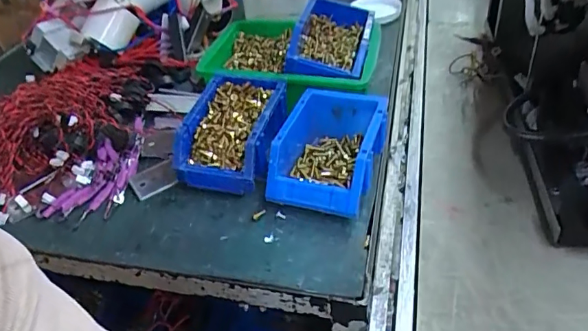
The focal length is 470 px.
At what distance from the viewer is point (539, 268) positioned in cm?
47.8

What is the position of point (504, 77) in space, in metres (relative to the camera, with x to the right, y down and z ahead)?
(0.309, -0.130, 0.687)

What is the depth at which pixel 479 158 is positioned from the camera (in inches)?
24.61

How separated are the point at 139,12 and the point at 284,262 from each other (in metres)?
0.524

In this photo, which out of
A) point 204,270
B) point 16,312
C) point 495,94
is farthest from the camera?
point 495,94

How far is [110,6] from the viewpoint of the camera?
2.618 ft

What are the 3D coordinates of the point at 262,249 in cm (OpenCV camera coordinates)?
(-3.4, 9.2, 51.0)

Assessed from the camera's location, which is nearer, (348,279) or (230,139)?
(348,279)

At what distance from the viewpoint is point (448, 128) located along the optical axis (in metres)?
0.659

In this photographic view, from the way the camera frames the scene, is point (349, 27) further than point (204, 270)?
Yes

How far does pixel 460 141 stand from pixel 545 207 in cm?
14.3

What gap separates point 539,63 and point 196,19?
1.718 ft

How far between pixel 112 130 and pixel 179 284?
0.795 feet

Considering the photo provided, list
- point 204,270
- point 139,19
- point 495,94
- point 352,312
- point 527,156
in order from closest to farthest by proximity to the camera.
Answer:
point 352,312 < point 204,270 < point 527,156 < point 495,94 < point 139,19

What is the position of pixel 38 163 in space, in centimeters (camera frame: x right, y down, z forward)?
(-33.2, -0.3, 60.8)

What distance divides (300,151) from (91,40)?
0.434 m

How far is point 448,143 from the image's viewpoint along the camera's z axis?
635 mm

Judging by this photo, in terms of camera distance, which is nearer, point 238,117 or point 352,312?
point 352,312

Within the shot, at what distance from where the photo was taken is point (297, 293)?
1.505 ft

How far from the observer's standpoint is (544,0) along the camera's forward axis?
545mm

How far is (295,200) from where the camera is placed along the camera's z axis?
0.514 m

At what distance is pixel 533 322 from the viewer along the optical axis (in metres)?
0.435

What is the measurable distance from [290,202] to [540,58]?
365mm
